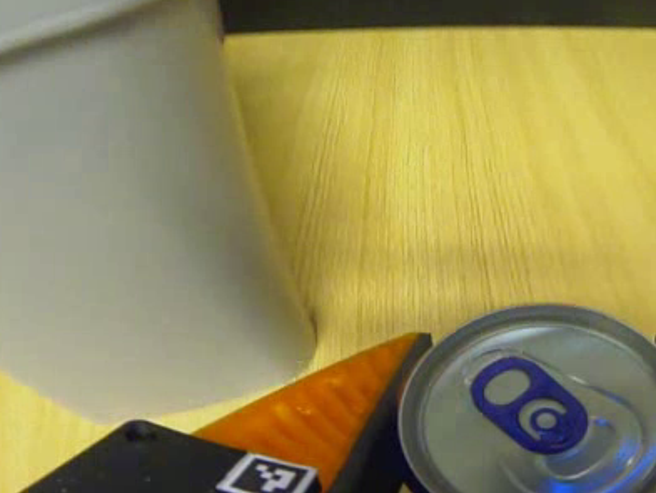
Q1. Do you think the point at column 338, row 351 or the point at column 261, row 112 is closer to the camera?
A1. The nearer one is the point at column 338, row 351.

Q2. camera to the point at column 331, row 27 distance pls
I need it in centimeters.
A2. Somewhere near 56.8 cm.

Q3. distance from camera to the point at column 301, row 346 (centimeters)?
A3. 33.5 cm or so.

